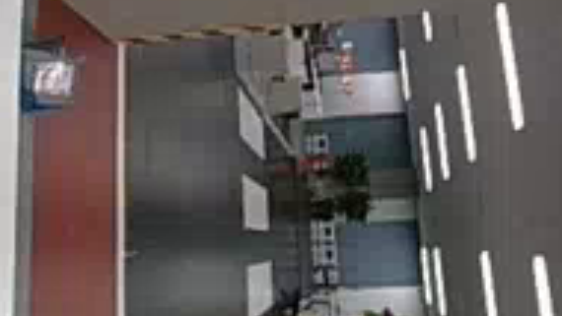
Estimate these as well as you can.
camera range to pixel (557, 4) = 5.03 metres
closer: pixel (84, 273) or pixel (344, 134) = Pixel (84, 273)
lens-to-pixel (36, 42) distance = 2.05 metres
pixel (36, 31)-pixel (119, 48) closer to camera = Pixel (36, 31)
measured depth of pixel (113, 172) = 2.93 metres
